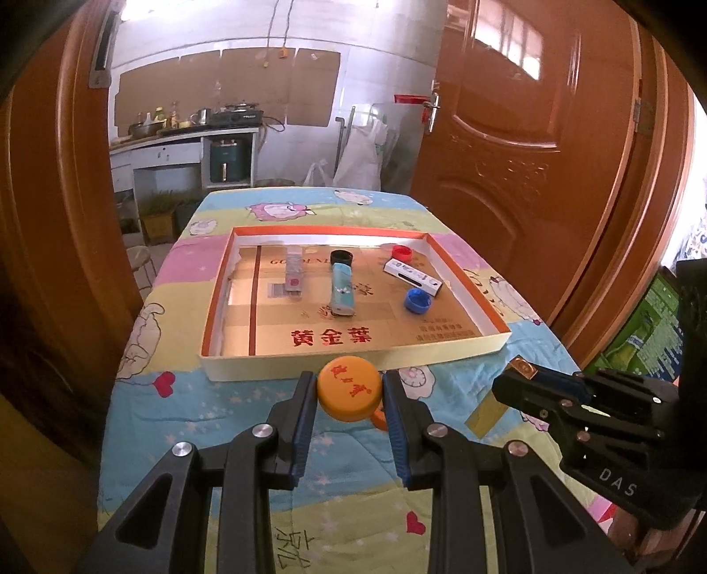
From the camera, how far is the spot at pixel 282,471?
6.6 cm

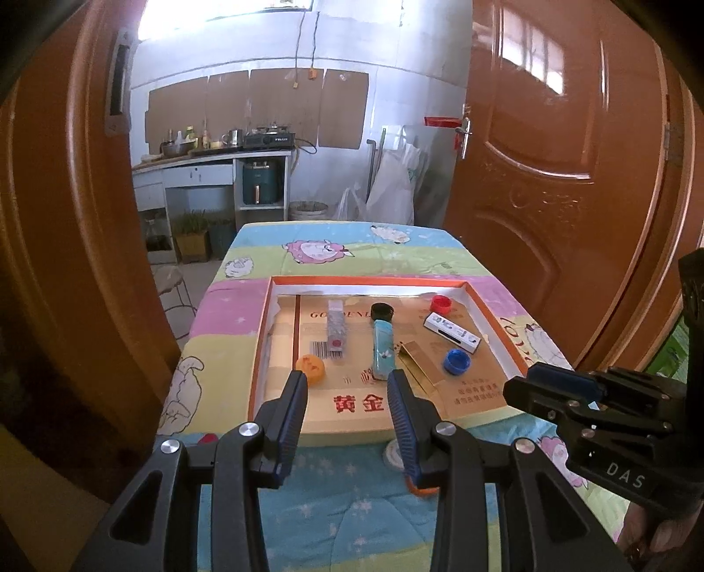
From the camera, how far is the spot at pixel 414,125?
176.5 cm

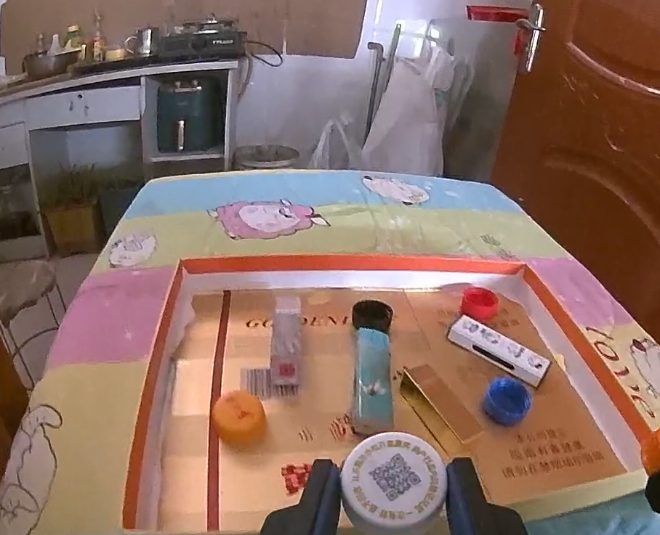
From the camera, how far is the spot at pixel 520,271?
38.0 cm

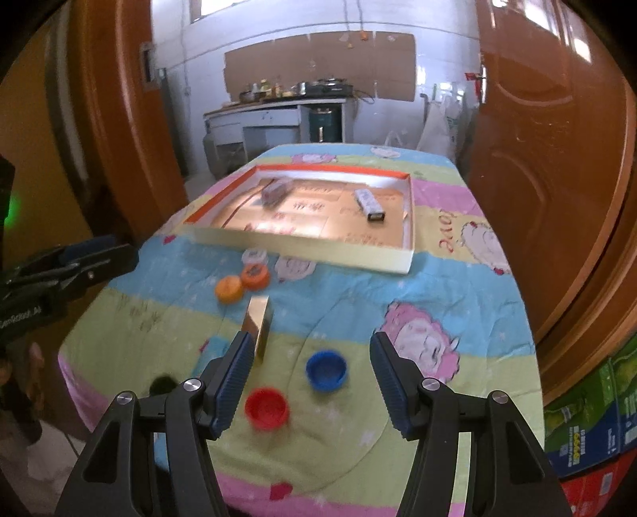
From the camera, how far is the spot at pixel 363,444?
13.4 cm

